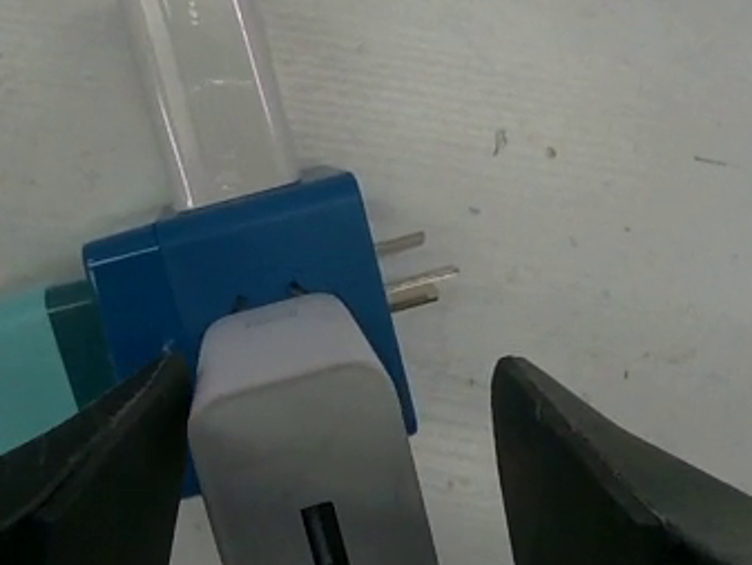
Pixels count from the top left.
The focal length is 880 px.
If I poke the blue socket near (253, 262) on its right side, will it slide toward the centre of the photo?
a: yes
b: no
b

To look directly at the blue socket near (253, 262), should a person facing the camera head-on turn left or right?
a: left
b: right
b

